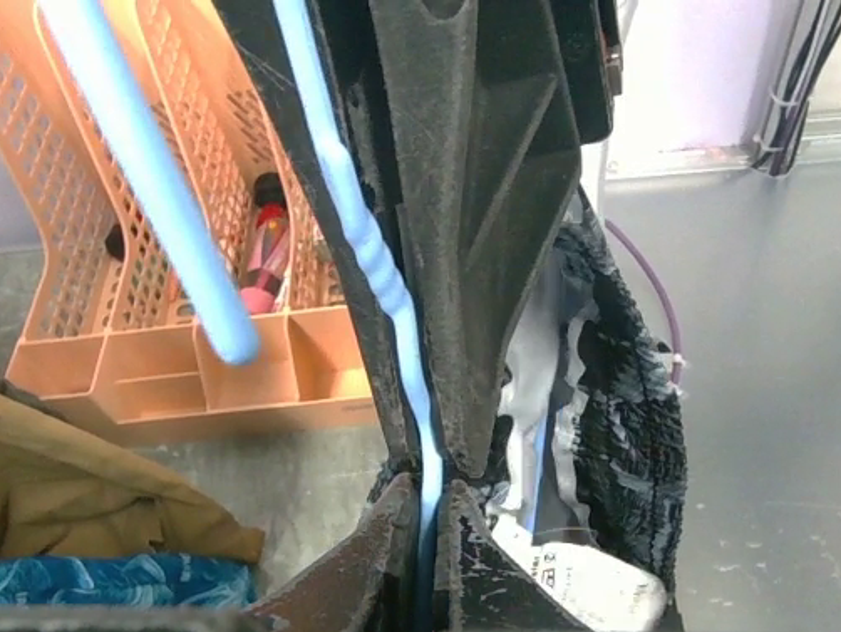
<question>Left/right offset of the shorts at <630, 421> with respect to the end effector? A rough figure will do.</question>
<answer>Right: 67 millimeters.</answer>
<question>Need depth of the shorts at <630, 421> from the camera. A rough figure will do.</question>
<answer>269 millimeters.</answer>
